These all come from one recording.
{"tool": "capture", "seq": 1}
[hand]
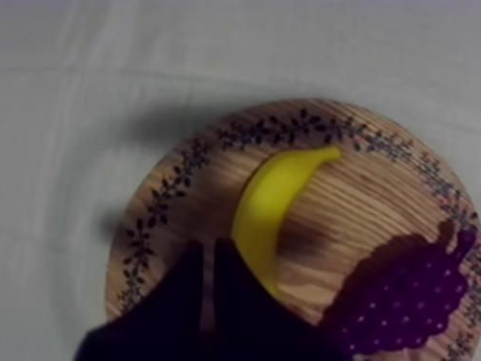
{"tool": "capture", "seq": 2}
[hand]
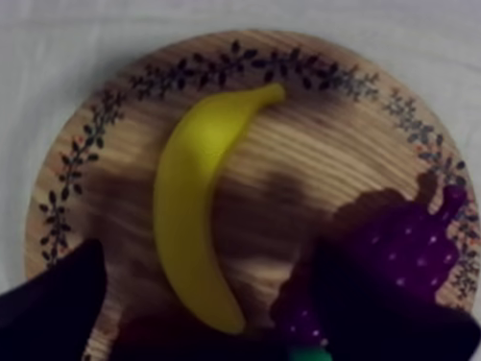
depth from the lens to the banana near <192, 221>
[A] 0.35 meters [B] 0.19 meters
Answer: [B]
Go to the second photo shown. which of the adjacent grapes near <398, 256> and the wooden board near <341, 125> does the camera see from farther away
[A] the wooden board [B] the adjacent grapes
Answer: [A]
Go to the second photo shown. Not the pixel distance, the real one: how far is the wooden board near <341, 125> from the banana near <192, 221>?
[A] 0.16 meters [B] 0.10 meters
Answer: [B]
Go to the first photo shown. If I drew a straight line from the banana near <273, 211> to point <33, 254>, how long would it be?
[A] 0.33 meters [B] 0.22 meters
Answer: [B]
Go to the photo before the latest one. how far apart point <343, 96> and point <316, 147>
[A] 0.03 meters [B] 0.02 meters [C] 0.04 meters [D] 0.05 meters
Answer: [D]
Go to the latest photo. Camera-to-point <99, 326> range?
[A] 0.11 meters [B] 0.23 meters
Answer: [B]
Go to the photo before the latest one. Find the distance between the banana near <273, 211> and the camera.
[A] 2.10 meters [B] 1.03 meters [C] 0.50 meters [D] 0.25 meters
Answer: [D]
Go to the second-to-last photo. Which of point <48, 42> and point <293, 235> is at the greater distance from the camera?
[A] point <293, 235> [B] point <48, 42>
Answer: [B]
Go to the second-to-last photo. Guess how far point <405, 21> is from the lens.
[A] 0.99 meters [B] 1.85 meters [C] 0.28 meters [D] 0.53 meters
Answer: [C]
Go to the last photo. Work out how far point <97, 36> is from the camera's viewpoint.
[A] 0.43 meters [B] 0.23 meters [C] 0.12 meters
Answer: [B]
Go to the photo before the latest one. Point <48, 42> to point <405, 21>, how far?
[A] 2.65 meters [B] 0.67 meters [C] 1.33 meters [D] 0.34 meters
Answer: [D]
